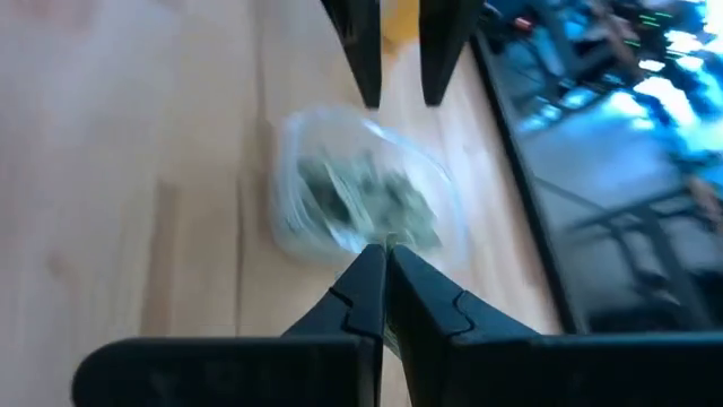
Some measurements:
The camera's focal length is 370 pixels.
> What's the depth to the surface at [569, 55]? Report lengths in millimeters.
2949
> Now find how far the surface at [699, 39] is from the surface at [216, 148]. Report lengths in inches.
139.6
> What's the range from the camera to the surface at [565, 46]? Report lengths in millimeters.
2941
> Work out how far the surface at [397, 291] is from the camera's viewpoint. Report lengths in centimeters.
9.3
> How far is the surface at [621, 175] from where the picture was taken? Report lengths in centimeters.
287.6
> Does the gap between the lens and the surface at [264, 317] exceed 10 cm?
Yes
